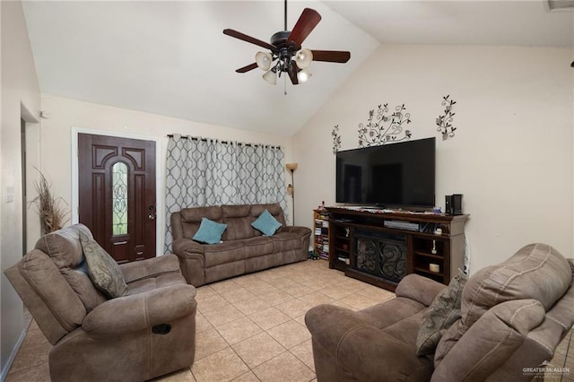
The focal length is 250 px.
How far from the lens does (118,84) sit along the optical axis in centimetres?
329

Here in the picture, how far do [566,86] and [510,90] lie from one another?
15.6 inches

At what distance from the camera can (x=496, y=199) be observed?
275 cm

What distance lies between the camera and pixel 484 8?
212cm

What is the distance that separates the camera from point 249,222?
176 inches

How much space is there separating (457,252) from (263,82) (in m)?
3.43

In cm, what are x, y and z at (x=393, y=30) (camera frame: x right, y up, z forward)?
(131, 197, 313)

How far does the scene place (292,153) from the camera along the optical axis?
5.51 metres

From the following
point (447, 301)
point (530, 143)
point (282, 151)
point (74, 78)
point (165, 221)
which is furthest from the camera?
point (282, 151)

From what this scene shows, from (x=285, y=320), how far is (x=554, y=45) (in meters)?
3.57

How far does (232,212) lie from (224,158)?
98 cm

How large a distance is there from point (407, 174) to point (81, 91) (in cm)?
430

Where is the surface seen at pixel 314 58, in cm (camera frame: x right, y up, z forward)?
(24, 117, 225)

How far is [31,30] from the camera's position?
2.53 metres

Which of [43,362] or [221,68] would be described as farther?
[221,68]

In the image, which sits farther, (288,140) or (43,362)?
(288,140)

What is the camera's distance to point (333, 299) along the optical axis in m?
2.96

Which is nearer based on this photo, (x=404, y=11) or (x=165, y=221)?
(x=404, y=11)

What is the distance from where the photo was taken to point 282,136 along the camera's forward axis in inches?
213

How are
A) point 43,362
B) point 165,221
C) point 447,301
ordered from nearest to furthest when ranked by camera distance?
point 447,301 → point 43,362 → point 165,221

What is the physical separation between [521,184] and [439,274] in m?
1.25

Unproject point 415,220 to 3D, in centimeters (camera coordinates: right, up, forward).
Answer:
(150, -34, 296)

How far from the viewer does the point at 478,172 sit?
2.87 metres
